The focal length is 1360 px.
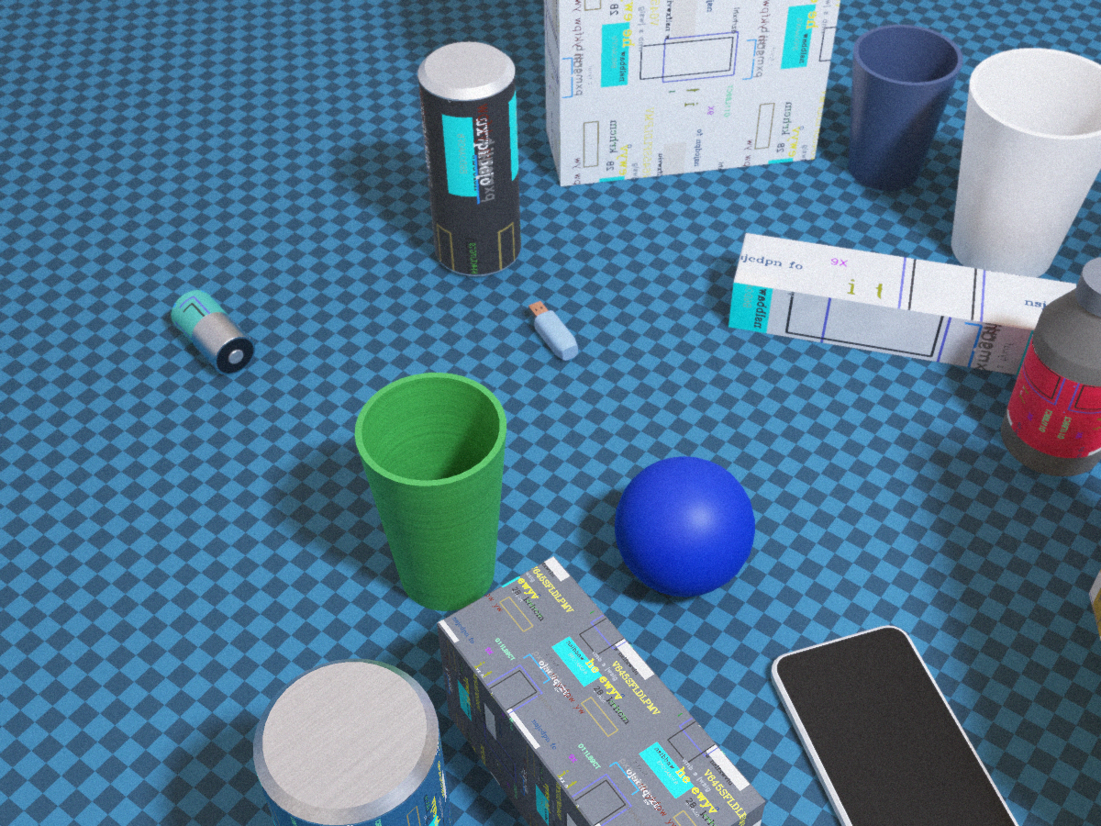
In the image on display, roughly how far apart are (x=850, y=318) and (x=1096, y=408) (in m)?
0.145

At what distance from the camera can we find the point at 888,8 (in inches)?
40.19

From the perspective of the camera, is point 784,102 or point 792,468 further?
point 784,102

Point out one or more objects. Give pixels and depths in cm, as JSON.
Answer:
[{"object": "can", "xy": [472, 156], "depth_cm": 75.4}, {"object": "cup", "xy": [898, 107], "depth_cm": 82.0}]

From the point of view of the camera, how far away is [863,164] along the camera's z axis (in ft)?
2.846

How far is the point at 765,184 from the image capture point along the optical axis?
2.891 feet

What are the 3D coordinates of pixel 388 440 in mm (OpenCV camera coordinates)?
(-75, 13, 629)

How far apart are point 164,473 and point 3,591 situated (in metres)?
0.100

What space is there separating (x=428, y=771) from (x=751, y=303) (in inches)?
15.19

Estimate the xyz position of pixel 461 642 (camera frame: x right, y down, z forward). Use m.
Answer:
(-0.037, 0.094, 0.559)

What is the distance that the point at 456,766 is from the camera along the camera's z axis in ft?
1.989

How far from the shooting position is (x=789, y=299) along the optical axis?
76.5 centimetres

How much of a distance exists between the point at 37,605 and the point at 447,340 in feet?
0.869

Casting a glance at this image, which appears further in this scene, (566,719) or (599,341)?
(599,341)

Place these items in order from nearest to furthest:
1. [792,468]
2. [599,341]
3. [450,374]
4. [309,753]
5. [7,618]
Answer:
[309,753]
[450,374]
[7,618]
[792,468]
[599,341]

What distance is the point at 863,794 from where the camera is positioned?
0.586m

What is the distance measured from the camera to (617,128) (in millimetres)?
854

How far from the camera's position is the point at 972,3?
1024 mm
